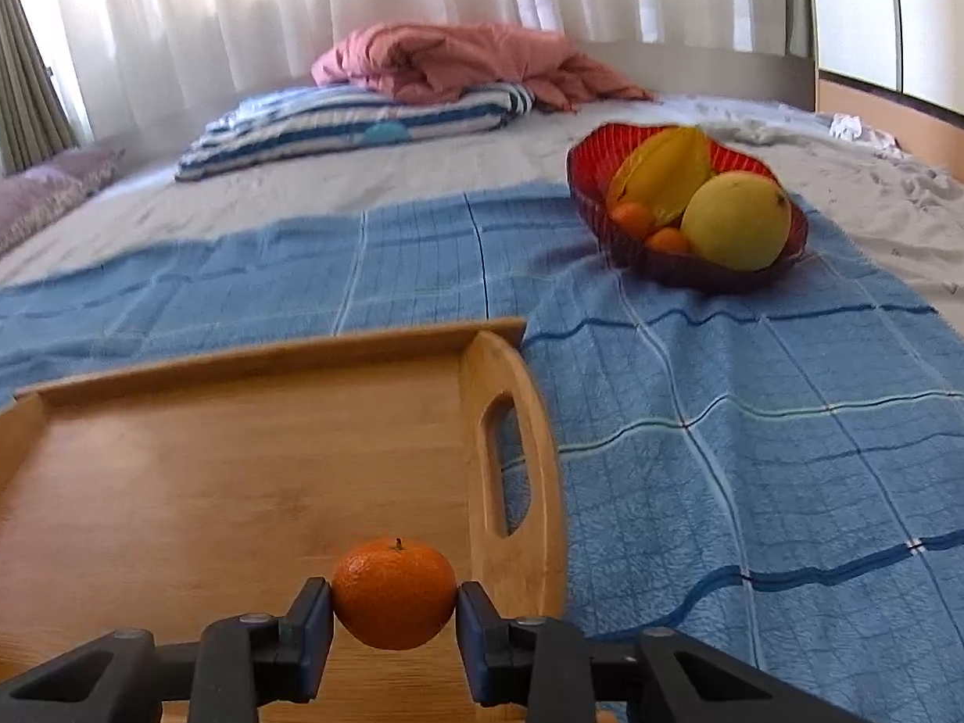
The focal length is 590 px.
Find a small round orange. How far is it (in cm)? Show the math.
Location: (394, 593)
Endpoints: (394, 538), (394, 649)
Span in pixels = 649 - 538 = 111 px
Physical span ~ 2.7 cm
Depth = focal length * physical span / span in pixels = 590 * 2.7 / 111 = 14.4 cm
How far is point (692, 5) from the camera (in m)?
1.100
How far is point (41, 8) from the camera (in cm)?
112.7
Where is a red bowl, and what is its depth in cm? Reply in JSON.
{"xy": [594, 159], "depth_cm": 45.8}
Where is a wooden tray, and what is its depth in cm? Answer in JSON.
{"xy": [168, 498], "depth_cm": 29.1}
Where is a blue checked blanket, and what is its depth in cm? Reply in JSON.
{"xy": [793, 473], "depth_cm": 24.0}
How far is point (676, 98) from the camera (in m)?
1.140
